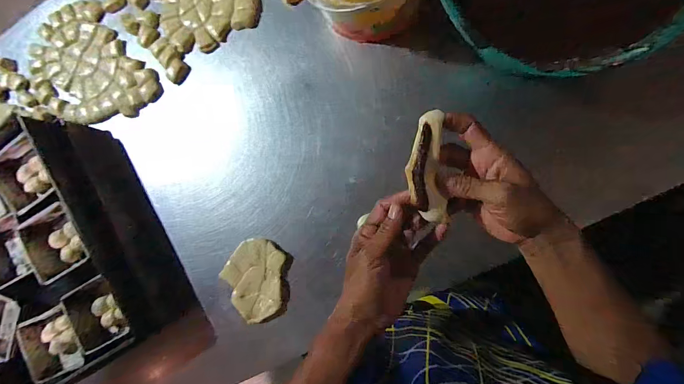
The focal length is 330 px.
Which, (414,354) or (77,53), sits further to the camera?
(77,53)

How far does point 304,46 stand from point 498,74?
0.333 m

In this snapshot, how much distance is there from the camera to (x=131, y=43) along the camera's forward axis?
652 mm

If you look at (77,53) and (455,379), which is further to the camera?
(77,53)

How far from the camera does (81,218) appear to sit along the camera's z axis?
1.895 ft

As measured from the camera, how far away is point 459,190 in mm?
323

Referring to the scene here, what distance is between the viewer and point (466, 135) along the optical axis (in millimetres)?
327

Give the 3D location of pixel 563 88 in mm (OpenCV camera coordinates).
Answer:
(319, -150, 478)

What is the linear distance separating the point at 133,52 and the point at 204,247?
1.342ft

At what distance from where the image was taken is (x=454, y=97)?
22.13 inches

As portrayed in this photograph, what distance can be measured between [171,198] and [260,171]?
18.2 centimetres

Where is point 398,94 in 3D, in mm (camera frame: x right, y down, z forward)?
(97, -168, 569)

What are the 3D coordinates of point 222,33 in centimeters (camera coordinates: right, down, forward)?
(-22.3, -29.6, 61.9)

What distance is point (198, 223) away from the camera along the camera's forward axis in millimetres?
628

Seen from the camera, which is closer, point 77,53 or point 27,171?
point 27,171

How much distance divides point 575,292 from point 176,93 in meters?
0.696

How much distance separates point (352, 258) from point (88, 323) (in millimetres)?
557

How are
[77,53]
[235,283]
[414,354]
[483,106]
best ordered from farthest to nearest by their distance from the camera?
[77,53], [235,283], [483,106], [414,354]

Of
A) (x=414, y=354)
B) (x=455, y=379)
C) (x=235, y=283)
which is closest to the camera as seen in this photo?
(x=455, y=379)

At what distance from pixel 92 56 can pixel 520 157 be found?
2.738ft

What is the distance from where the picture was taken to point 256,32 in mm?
610

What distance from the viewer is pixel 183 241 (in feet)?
2.070

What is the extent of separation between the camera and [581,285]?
0.329 meters
